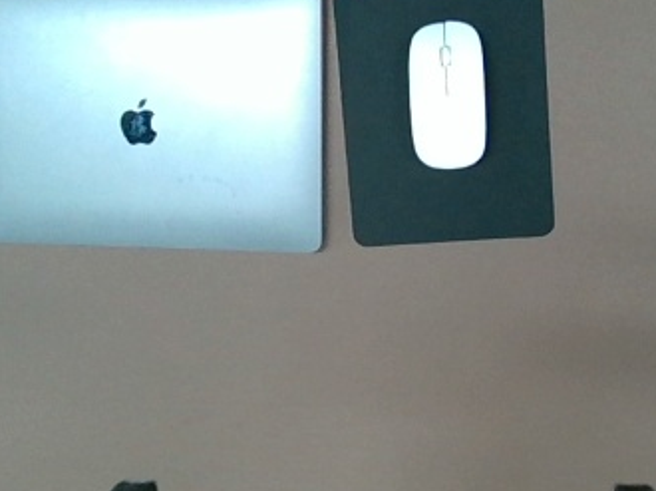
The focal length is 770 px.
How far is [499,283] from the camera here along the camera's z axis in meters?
0.624

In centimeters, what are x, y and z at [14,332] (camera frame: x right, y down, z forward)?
(-27.0, 7.6, 71.4)

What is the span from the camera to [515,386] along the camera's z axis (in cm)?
63.5

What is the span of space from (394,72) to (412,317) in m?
0.201

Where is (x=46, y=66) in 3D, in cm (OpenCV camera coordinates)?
(-22.7, -14.7, 66.2)

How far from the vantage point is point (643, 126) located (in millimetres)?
581

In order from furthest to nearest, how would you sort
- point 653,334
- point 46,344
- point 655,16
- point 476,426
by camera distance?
point 46,344, point 476,426, point 653,334, point 655,16

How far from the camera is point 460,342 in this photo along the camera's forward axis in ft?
2.094

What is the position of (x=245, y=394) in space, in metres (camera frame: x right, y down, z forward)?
(-0.069, 0.128, 0.682)

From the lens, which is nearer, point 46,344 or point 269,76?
point 269,76

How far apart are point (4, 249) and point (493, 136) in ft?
1.404

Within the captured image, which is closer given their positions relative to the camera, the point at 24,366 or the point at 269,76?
the point at 269,76

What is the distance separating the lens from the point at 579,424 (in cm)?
63.0

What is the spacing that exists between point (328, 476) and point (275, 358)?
0.114 m

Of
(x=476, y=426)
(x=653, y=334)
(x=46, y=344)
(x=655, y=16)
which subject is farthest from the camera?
(x=46, y=344)

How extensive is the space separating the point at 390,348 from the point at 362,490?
0.131 m

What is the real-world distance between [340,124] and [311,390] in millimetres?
228

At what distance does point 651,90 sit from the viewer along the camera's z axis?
0.575m

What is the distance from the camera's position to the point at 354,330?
65.4 centimetres

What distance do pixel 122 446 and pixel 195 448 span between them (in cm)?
6.7

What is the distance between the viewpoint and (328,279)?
65.1 centimetres

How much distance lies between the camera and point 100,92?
2.151ft
